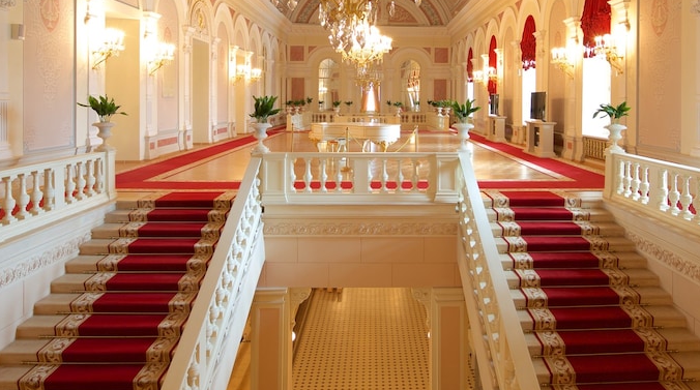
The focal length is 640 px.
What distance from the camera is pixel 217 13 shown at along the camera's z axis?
17.7 meters

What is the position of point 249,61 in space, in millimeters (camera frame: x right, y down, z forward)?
(-3291, -4385, 21274)

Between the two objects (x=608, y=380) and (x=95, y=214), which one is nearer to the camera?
(x=608, y=380)

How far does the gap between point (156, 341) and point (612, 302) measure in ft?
14.3

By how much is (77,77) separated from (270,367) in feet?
18.0

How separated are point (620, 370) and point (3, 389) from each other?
5.14 meters

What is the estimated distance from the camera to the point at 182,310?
6230mm

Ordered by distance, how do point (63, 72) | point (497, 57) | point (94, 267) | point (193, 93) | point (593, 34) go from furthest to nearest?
1. point (497, 57)
2. point (193, 93)
3. point (593, 34)
4. point (63, 72)
5. point (94, 267)

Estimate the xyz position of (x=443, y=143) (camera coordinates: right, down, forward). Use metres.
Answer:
(2.62, -1.44, 17.78)

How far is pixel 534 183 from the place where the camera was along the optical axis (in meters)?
9.30

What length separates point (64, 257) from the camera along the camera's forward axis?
6.86 meters

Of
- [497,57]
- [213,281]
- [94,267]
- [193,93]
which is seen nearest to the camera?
[213,281]

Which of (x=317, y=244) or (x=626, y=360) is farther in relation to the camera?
(x=317, y=244)

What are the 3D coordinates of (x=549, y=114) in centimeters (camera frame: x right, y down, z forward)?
(474, -192, 1505)

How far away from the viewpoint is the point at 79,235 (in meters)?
7.14

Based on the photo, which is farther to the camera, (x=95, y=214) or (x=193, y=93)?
(x=193, y=93)

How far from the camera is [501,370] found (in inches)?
195

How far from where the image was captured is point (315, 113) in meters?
29.1

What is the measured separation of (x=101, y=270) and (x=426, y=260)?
361 cm

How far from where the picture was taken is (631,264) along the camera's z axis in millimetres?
6718

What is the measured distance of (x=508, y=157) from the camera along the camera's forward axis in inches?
544

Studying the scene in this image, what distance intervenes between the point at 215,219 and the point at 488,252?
3373 millimetres

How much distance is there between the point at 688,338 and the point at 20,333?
6089 millimetres
